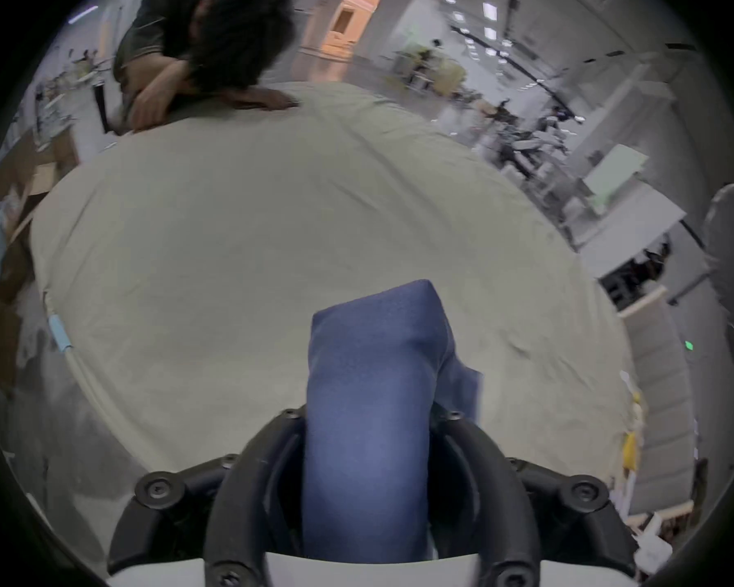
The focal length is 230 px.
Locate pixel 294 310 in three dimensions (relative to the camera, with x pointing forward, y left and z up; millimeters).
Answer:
(206, 66, -15)

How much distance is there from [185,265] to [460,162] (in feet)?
2.384

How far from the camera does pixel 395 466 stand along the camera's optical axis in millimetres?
68

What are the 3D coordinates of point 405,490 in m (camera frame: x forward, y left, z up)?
(0.063, -0.013, -0.071)

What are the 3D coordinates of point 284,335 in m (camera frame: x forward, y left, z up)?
(0.191, 0.072, -0.036)

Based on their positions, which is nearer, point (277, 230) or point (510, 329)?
point (277, 230)

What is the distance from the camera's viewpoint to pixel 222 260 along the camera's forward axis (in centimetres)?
20.1

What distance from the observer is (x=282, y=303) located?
205 millimetres

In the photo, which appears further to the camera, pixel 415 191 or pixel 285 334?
pixel 415 191

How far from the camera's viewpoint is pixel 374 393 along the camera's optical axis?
0.279ft

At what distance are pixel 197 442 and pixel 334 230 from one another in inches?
10.08

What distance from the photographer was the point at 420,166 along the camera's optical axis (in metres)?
0.461

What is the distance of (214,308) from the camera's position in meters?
0.177

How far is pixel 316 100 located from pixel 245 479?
0.744m

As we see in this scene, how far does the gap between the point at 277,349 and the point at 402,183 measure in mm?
350

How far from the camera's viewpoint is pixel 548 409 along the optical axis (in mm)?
264

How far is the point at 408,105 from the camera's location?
2.844 meters

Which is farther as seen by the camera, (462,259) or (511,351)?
(462,259)

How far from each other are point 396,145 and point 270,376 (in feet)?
1.754

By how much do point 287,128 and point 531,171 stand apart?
4092mm

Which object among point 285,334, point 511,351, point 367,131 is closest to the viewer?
point 285,334

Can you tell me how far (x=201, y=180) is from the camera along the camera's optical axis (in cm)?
23.5

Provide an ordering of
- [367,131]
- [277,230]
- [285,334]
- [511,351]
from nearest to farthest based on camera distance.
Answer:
[285,334]
[277,230]
[511,351]
[367,131]
